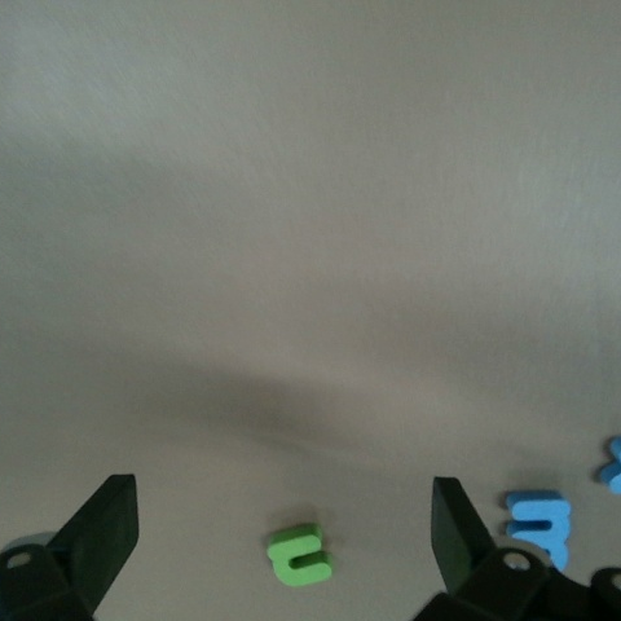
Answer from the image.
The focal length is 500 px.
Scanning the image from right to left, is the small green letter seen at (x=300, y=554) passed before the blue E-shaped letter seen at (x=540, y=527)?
No
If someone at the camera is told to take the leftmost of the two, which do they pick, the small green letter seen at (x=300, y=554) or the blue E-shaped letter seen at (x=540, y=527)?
The small green letter
